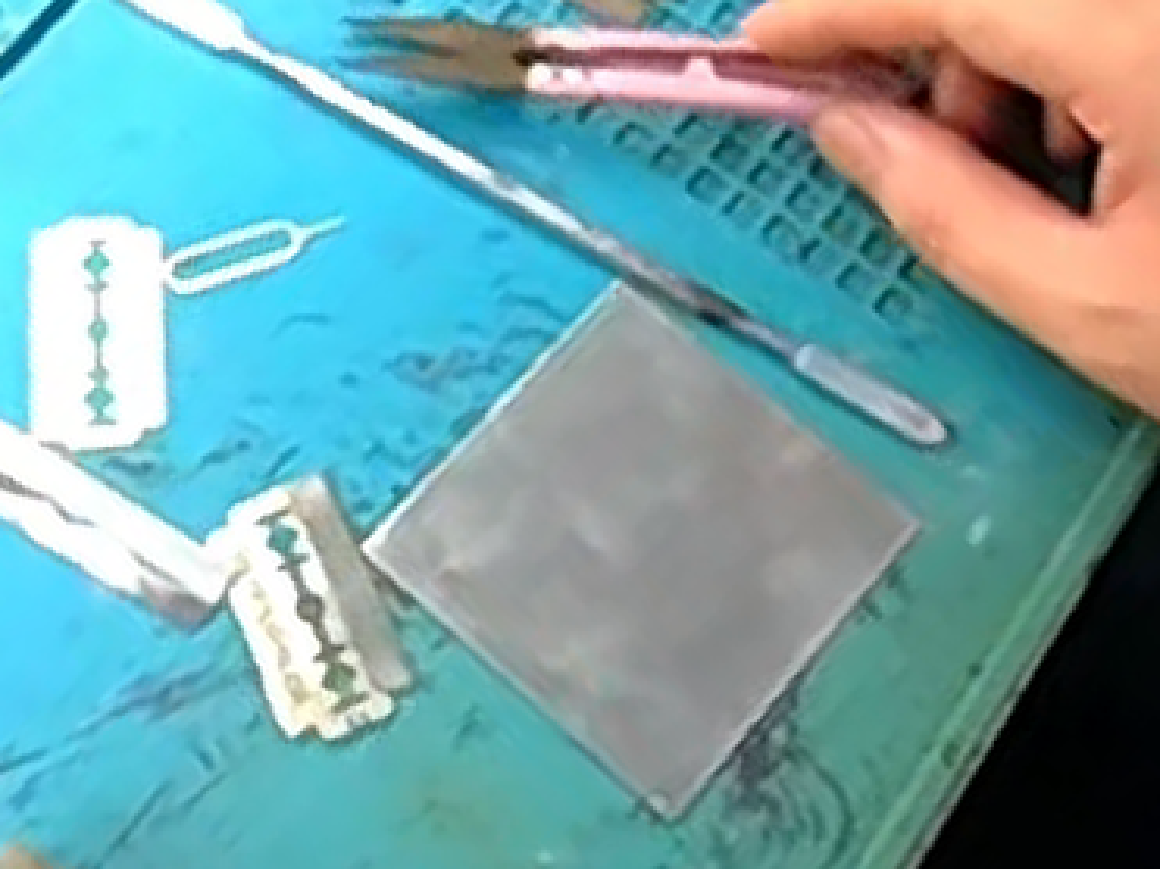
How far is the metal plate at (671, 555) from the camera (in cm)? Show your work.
Opposite edges: (492, 408), (801, 678)
True size ≈ 6.8 cm
Size in the image = √((801 - 492)² + (678 - 408)²) = 410 px
Focal length ≈ 2290 px
Distance = focal length × true size / size in the image = 2290 × 6.8 / 410 = 38.0 cm
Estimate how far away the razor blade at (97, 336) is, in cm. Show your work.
Opposite edges: (95, 215), (98, 455)
True size ≈ 4.1 cm
Size in the image = √((98 - 95)² + (455 - 215)²) = 240 px
Distance = focal length × true size / size in the image = 2290 × 4.1 / 240 = 39.1 cm
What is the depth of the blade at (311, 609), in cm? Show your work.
Opposite edges: (260, 493), (359, 735)
True size ≈ 4.3 cm
Size in the image = √((359 - 260)² + (735 - 493)²) = 261 px
Distance = focal length × true size / size in the image = 2290 × 4.3 / 261 = 37.7 cm
